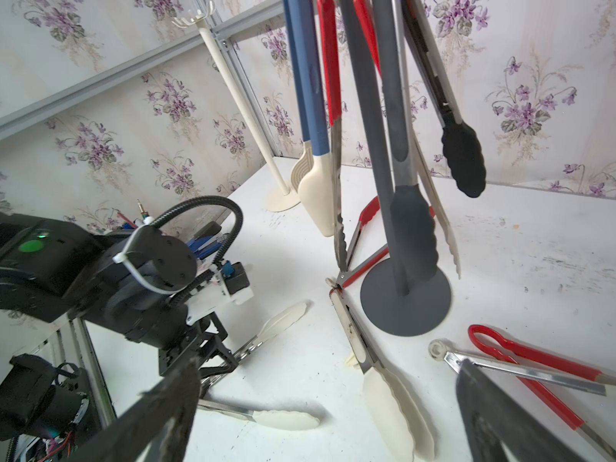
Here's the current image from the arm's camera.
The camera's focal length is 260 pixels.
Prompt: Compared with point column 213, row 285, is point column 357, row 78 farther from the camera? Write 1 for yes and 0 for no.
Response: 0

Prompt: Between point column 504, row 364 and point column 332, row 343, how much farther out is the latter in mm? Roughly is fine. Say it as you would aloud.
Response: One hundred fifteen millimetres

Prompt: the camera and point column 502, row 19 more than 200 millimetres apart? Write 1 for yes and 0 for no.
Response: 1

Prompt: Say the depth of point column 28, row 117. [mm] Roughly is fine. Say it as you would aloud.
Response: Five hundred sixty-seven millimetres

